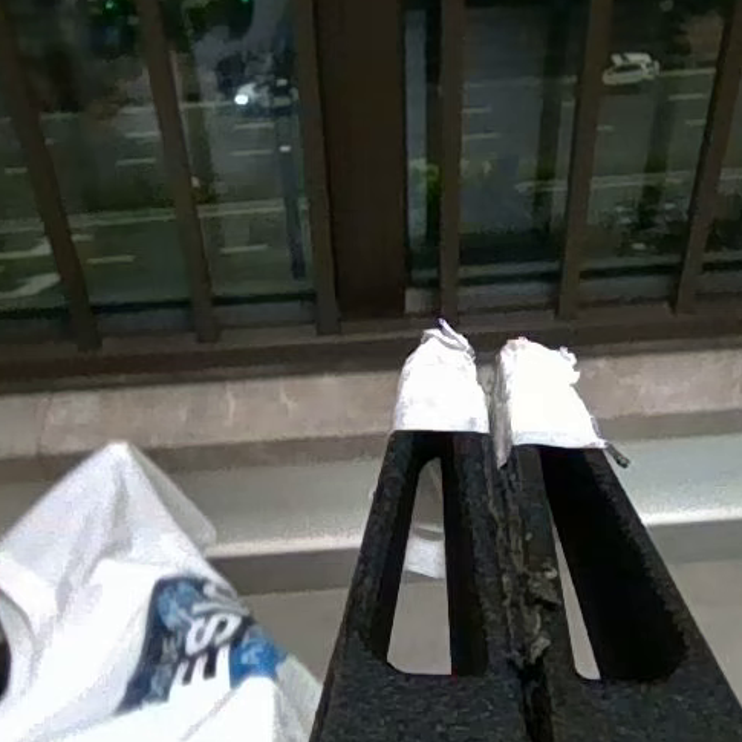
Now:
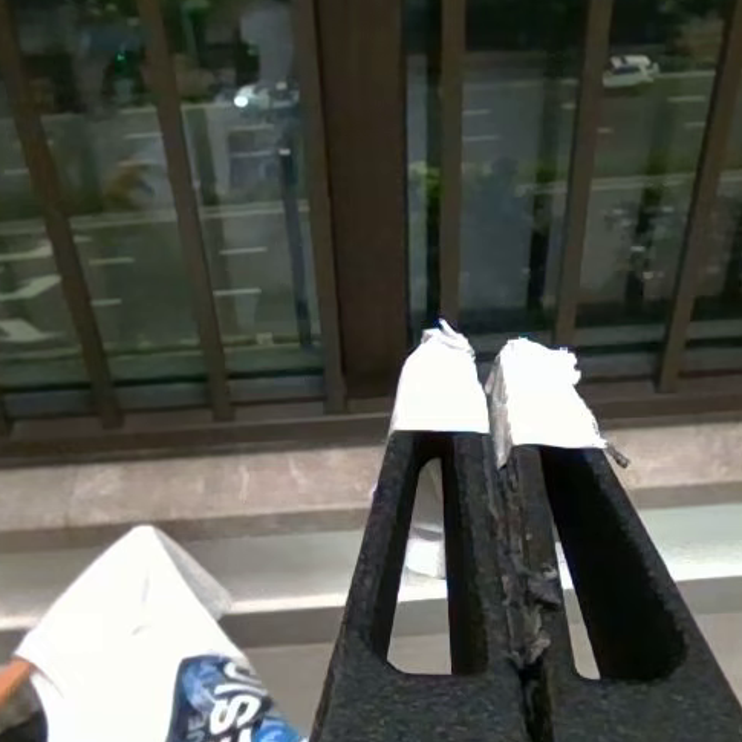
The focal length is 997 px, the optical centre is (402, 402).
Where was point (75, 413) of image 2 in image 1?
[50, 337]
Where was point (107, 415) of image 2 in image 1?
[84, 339]
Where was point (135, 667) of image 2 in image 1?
[106, 588]
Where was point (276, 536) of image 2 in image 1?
[265, 467]
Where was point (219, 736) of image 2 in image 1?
[195, 656]
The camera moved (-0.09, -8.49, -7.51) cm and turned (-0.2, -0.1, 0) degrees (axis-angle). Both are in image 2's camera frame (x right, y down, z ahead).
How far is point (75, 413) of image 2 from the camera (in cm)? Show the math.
Match in image 1: (50, 337)
Lens distortion: small
Corrected for the turn = (50, 337) rotated by (0.2, 0.1, 0) degrees = (52, 334)
Parallax in y = 334 - 413 = -79 px
Pixels from centre = 334 - 402 = -68 px
Depth = (focal length * move down - pixels from centre * move ahead) / parallax = (997 * (-8.49) - (-68) * (-7.51)) / (-79) = (-8464.53 - 510.68) / (-79) = -8975.21 / (-79) = 113.6 cm
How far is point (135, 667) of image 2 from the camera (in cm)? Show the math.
Match in image 1: (106, 588)
Lens distortion: small
Corrected for the turn = (106, 588) rotated by (0.2, 0.1, 0) degrees = (108, 584)
Parallax in y = 584 - 667 = -83 px
Pixels from centre = 584 - 402 = 182 px
Depth = (focal length * move down - pixels from centre * move ahead) / parallax = (997 * (-8.49) - 182 * (-7.51)) / (-83) = (-8464.53 - (-1366.82)) / (-83) = -7097.71 / (-83) = 85.5 cm
